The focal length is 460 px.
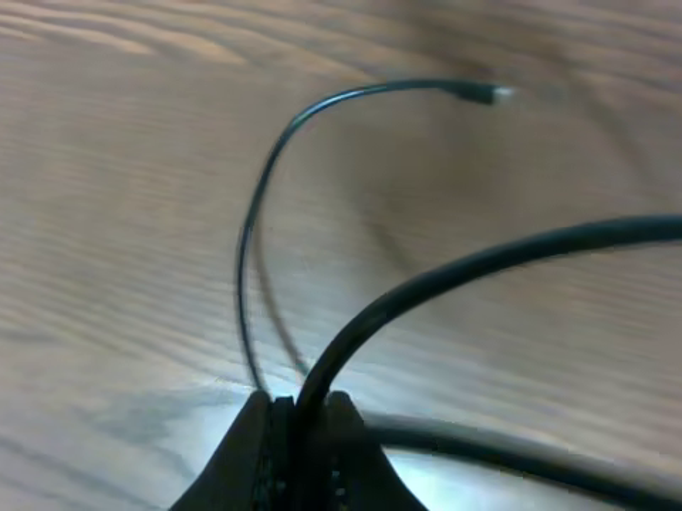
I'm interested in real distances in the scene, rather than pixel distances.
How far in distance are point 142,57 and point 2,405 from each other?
0.734 feet

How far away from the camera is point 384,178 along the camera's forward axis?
0.832 ft

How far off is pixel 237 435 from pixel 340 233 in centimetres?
18.5

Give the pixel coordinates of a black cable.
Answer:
(411,290)

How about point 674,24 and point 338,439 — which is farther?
point 674,24

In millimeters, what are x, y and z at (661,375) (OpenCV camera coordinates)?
(154, 58, 236)

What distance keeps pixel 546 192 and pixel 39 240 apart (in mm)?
288

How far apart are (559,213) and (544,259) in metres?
0.025

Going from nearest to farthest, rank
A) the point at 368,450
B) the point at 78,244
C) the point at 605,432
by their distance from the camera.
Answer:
1. the point at 368,450
2. the point at 605,432
3. the point at 78,244

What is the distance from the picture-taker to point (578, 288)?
0.796ft

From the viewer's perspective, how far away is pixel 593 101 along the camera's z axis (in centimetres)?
25.2

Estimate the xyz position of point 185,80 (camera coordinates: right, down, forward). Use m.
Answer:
(-0.093, -0.104, 0.266)

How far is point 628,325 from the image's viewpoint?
0.240 meters

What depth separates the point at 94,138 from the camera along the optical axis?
265mm

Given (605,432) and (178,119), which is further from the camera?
(178,119)

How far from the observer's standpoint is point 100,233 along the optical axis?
0.259m

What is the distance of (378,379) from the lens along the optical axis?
243 mm

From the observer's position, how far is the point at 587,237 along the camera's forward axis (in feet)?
0.803
